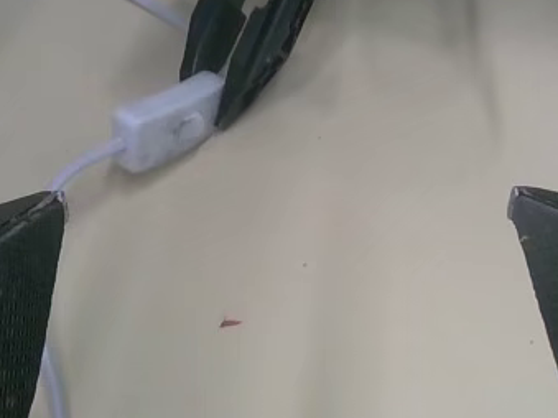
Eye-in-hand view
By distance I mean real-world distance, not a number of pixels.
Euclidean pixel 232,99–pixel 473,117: 10.8 centimeters
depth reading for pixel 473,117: 29.1 centimeters
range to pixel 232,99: 26.8 centimeters
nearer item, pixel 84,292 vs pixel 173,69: Pixel 84,292
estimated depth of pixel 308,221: 25.3 centimeters
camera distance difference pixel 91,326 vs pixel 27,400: 14.0 centimeters
